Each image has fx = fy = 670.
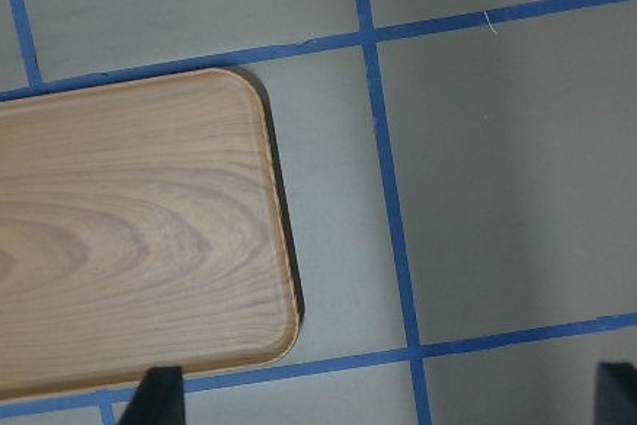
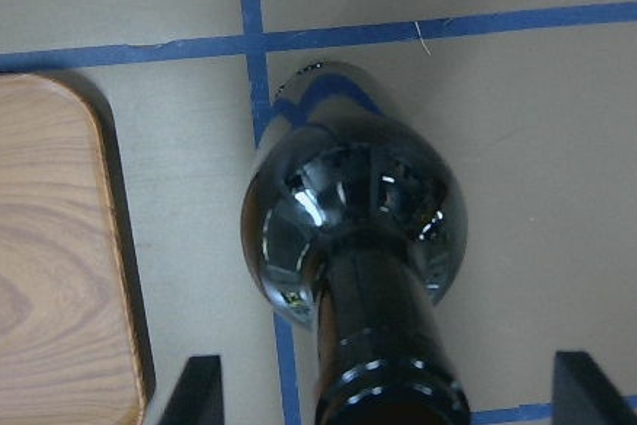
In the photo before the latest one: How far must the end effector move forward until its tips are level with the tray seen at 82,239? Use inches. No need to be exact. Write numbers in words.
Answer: Thirteen inches.
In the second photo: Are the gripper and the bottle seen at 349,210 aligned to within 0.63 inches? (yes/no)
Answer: No.
